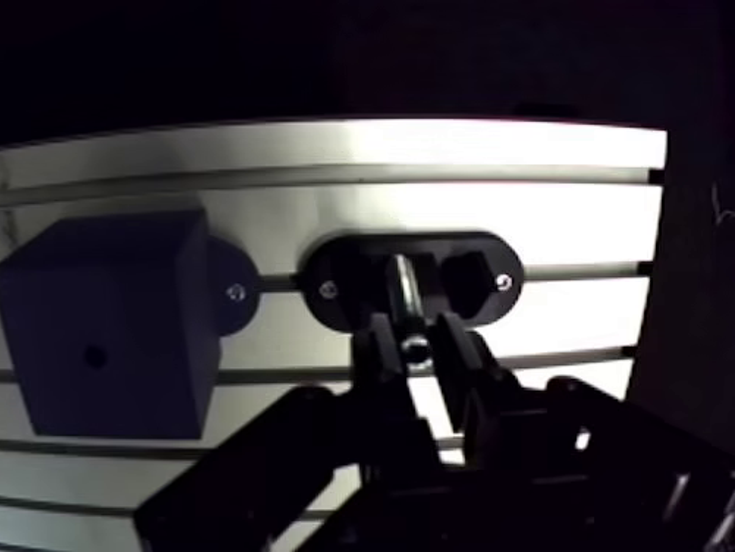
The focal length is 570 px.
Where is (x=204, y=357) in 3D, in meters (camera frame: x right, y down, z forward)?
(-0.067, 0.034, 0.223)

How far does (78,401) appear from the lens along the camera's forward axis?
0.195 m

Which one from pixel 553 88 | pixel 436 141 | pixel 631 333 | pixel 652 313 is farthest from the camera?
pixel 652 313

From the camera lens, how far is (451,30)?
1135 mm

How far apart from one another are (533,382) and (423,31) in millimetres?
1019

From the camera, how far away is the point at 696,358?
1.492 metres

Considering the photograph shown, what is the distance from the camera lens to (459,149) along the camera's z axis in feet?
0.809

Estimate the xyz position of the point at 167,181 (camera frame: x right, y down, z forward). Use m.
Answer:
(-0.090, -0.043, 0.242)

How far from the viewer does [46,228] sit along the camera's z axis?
0.237 metres

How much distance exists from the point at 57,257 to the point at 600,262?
0.250 meters

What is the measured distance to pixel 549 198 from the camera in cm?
25.9

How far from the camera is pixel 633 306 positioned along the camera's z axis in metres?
0.286

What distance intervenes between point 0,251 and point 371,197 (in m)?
0.186

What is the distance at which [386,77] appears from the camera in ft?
3.786

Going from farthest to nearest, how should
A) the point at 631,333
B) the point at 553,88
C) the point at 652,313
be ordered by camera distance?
the point at 652,313
the point at 553,88
the point at 631,333

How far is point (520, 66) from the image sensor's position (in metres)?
1.177

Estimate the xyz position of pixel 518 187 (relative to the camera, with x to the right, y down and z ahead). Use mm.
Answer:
(71, -41, 255)

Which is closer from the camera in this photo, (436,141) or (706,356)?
(436,141)

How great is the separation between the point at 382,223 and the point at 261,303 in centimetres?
6.7

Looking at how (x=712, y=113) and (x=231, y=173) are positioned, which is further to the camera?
(x=712, y=113)

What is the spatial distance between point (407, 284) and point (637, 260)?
0.153 meters

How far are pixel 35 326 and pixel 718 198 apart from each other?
1.616 m

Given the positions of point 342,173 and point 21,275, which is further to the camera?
point 342,173
